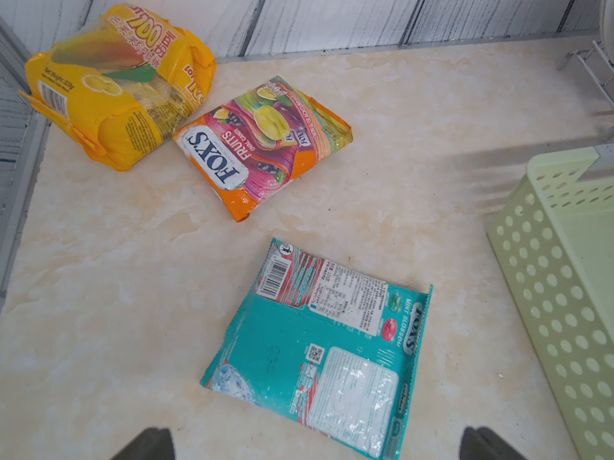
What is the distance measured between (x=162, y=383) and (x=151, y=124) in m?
0.24

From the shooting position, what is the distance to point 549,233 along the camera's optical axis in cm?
22.8

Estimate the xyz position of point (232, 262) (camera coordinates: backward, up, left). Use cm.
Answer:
(-30.1, -3.1, 7.1)

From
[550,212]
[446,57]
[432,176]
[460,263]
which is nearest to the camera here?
[550,212]

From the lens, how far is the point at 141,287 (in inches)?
11.27

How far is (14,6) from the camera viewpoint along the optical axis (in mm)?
384

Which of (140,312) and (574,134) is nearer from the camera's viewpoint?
(140,312)

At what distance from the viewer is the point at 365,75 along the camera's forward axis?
42.1 centimetres

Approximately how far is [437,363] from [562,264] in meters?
0.12

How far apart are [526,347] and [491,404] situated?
5.8 cm

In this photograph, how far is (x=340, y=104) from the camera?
1.305 feet

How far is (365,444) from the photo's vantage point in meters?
0.22

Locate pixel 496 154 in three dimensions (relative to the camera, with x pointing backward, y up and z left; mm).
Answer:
(-363, 78, -214)

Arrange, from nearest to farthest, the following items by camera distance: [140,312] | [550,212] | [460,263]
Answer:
[550,212] → [140,312] → [460,263]

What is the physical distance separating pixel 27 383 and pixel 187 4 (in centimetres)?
41.0

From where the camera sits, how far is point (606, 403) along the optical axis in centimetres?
19.6

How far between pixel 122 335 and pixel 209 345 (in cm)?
7.6

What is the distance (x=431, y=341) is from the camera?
26.9 cm

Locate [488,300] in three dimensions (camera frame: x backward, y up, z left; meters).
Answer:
(-0.283, -0.061, -0.165)

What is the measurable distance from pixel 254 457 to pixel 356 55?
447mm

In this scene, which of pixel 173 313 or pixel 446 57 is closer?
pixel 173 313

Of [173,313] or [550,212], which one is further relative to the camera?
[173,313]

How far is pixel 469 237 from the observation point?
0.31m
